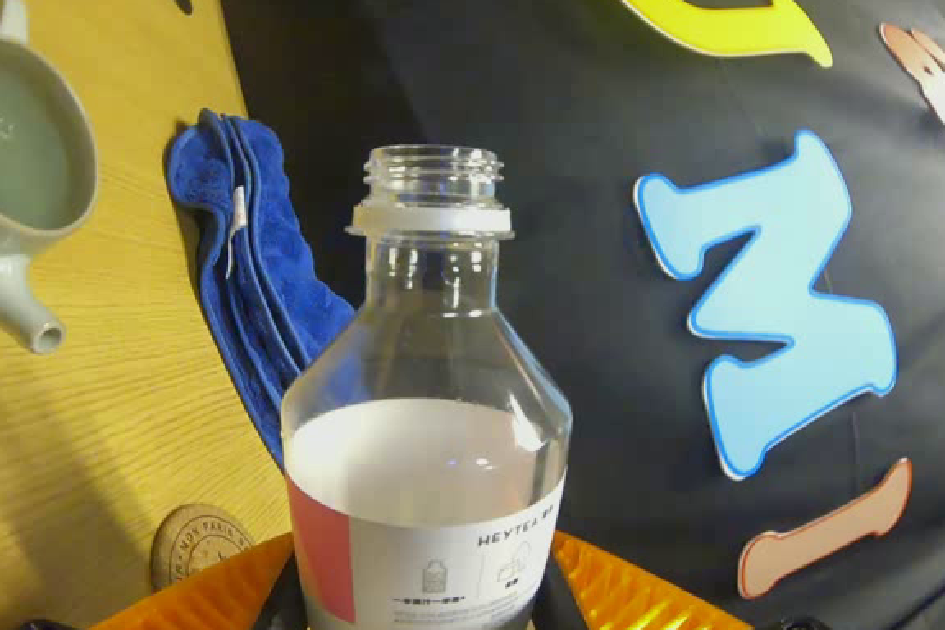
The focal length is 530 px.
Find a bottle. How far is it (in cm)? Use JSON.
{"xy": [424, 406], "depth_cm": 9.1}
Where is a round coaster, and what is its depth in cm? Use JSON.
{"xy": [197, 537], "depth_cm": 16.8}
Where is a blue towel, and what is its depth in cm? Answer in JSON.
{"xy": [278, 315], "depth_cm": 29.3}
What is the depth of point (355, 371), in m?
0.10
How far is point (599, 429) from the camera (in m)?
0.44
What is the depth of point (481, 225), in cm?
9.5
